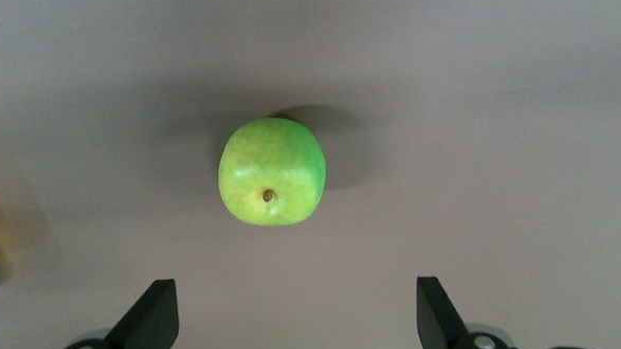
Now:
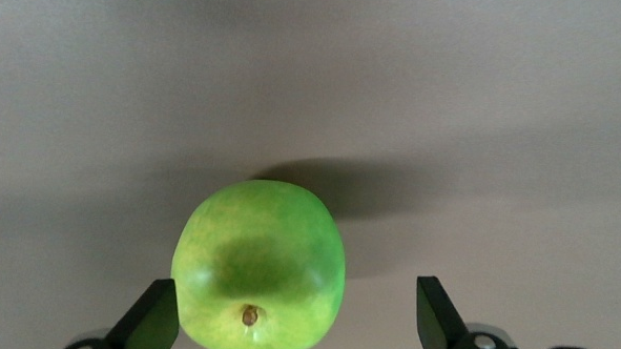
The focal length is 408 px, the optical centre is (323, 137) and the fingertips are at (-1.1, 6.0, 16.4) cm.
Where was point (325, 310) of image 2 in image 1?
[312, 192]
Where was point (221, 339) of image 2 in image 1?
[250, 210]
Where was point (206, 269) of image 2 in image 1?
[242, 166]
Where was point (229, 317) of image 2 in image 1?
[255, 196]
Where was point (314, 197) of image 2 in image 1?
[307, 128]
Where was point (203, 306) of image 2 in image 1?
[240, 188]
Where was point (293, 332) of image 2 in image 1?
[293, 205]
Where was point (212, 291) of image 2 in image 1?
[246, 179]
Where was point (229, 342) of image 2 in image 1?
[254, 213]
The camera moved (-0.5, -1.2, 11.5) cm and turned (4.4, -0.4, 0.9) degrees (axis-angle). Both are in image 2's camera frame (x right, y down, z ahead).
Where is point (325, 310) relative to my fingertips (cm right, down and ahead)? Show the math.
Match in image 1: (312, 192)
Lens distortion: small
With the camera's turn undone = (312, 192) rotated by (-4.4, 0.4, -0.9) degrees = (316, 224)
Parallax in y = 224 - 310 = -86 px
Pixels from centre = 224 - 137 = 87 px
Depth = (focal length · move down - pixels from centre · move ahead) / parallax = (408 · (-1.2) - 87 · 11.5) / (-86) = (-489.6 - 1000.5) / (-86) = -1490.1 / (-86) = 17.3 cm
Right of the camera = (x - centre x) · depth / focal length = (325 - 323) · 17.3 / 408 = 0.1 cm
Down from the camera = (y - centre y) · depth / focal length = (310 - 137) · 17.3 / 408 = 7.3 cm
Offset = (right, down, depth) - fingertips = (0.1, 7.3, 17.3) - (-1.1, 6.0, 16.4) = (1.2, 1.3, 0.9) cm
Between the fingers? maybe
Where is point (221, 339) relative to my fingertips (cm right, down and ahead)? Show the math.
Match in image 1: (250, 210)
Lens distortion: small
With the camera's turn undone = (250, 210) rotated by (-4.4, 0.4, -0.9) degrees = (253, 244)
Parallax in y = 244 - 339 = -95 px
Pixels from centre = 244 - 137 = 107 px
Depth = (focal length · move down - pixels from centre · move ahead) / parallax = (408 · (-1.2) - 107 · 11.5) / (-95) = (-489.6 - 1230.5) / (-95) = -1720.1 / (-95) = 18.1 cm
Right of the camera = (x - centre x) · depth / focal length = (221 - 323) · 18.1 / 408 = -4.5 cm
Down from the camera = (y - centre y) · depth / focal length = (339 - 137) · 18.1 / 408 = 9.0 cm
Offset = (right, down, depth) - fingertips = (-4.5, 9.0, 18.1) - (-1.1, 6.0, 16.4) = (-3.4, 3.0, 1.7) cm
Between the fingers? no
